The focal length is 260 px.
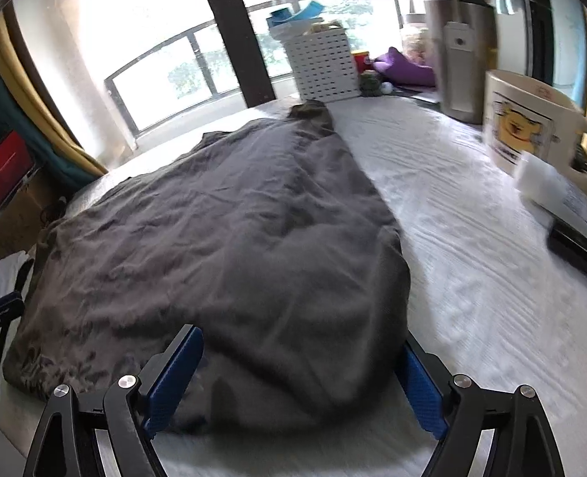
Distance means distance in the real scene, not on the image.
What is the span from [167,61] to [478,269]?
2115 mm

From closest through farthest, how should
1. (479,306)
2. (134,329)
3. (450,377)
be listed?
(450,377), (479,306), (134,329)

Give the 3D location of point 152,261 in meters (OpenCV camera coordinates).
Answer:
(-0.117, 0.017, 0.189)

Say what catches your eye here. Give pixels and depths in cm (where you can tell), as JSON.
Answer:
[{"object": "bear mug", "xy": [534, 128]}, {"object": "white basket", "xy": [322, 66], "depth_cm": 30.6}, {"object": "steel tumbler", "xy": [459, 53]}]

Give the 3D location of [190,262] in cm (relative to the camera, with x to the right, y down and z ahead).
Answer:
(-7.3, 1.6, 17.1)

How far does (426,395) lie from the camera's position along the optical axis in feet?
0.215

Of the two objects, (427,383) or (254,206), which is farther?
(254,206)

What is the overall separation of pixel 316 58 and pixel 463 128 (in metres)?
0.216

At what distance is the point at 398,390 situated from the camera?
0.094m

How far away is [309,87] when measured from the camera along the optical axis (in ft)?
1.095

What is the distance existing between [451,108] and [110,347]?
0.405 m

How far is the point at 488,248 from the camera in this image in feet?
0.411

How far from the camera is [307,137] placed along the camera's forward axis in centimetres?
24.8

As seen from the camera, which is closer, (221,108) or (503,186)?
(503,186)

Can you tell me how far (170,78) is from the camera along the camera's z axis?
1499 millimetres

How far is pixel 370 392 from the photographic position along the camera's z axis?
3.60 inches

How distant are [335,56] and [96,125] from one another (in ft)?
6.168

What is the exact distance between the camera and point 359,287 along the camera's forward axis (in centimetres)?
12.5
